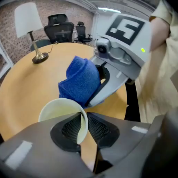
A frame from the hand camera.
Distance from pixel (x=117, y=110) to pixel (x=106, y=58)? (in cm)

That's roughly 18.0 cm.

Quick one: depth of pixel (x=106, y=58)? (in cm)

I'd estimate 11.0 cm.

Could you estimate how far pixel (x=84, y=67) is from the camera? (in cm)

It's 9.3 cm away.

Can you tell how far pixel (x=39, y=112) is from the camera? (in cm)

Pixel (x=39, y=112) sits about 12.5 cm away.

depth check: pixel (x=118, y=65) beyond pixel (x=117, y=110)?

no

I'd like the distance from the camera to pixel (x=128, y=76). (in cm)

Roughly 9.8 cm from the viewpoint.

How far from the camera would you say pixel (x=43, y=61) is? (in cm)

Somewhere near 25.0 cm.

I'm wondering how far pixel (x=118, y=65) is from pixel (x=128, y=76). (in cm)

My estimate is 3.2 cm.

